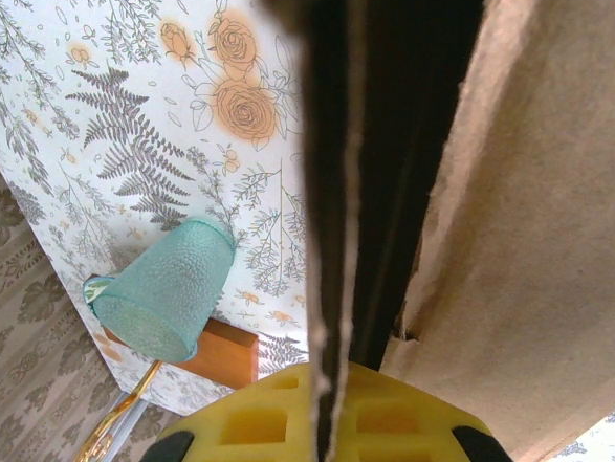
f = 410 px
Between the surface at (x=438, y=410) and the surface at (x=122, y=198), the nearer to the camera turns out to be the surface at (x=438, y=410).
The estimated depth of the surface at (x=243, y=414) from the camera is 2.8 inches.
The 3D distance between the surface at (x=84, y=172) and the surface at (x=37, y=219) comes to 5.2 inches.
